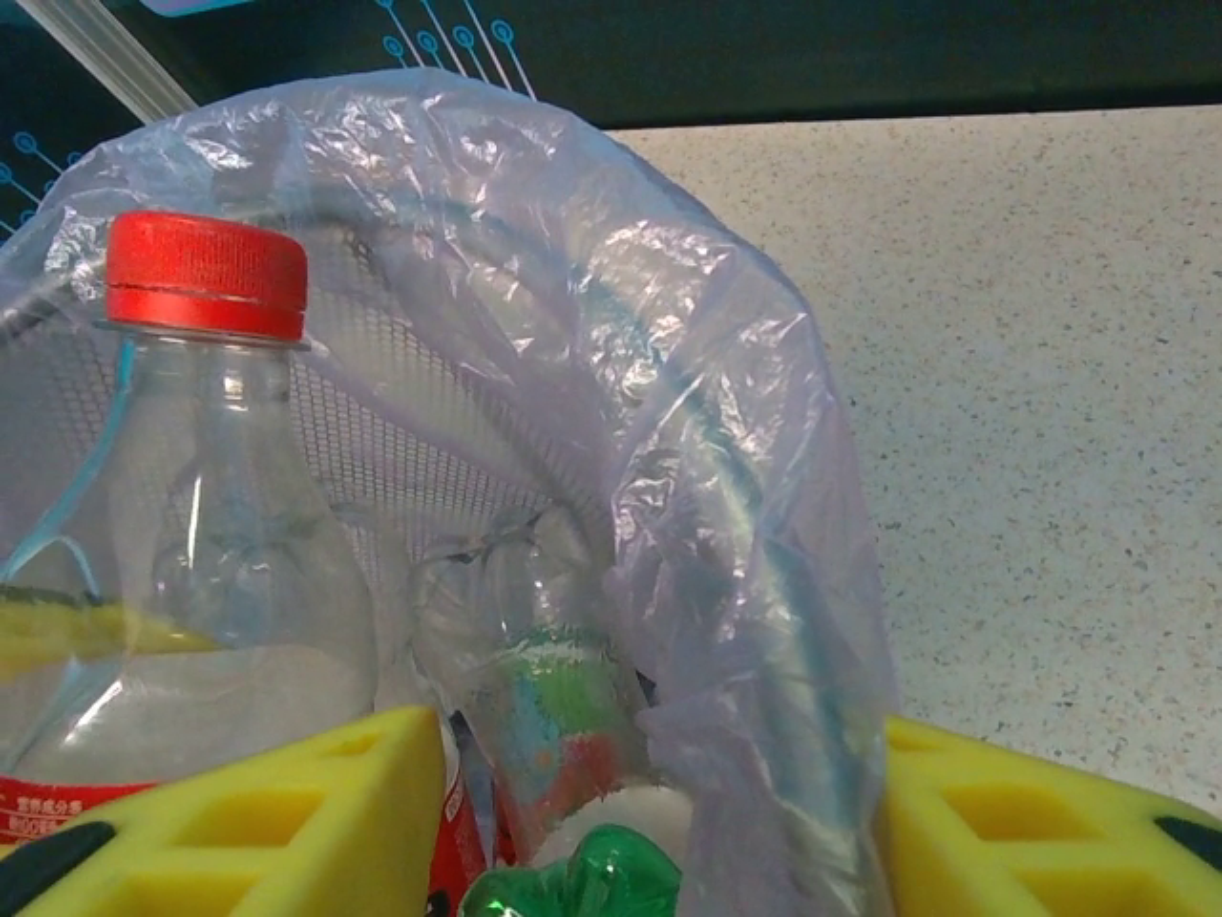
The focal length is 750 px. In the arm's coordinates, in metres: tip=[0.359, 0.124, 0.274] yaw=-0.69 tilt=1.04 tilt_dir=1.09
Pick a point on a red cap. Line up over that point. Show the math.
Red cap: at (184, 272)
Where the gripper would land: (836, 864)
Offset right in the picture ≈ -0.052 m
Offset up in the picture ≈ 0.062 m
Picture right, in the arm's axes = (cos(yaw), sin(yaw)) = (cos(-0.69), sin(-0.69)) = (0.771, -0.637)
Picture up, in the arm's axes = (-sin(yaw), cos(yaw)) = (0.637, 0.771)
Move = offset right × picture right + offset up × picture up = -0.052 × (0.771, -0.637) + 0.062 × (0.637, 0.771) = (-0.001, 0.081) m
Goal = tip + move = (0.359, 0.124) + (-0.001, 0.081) = (0.358, 0.205) m
Distance to move = √((-0.001)² + 0.081²) = 0.081 m
Already lined up (within 0.02 m)? 0.081 ≥ 0.02, so no
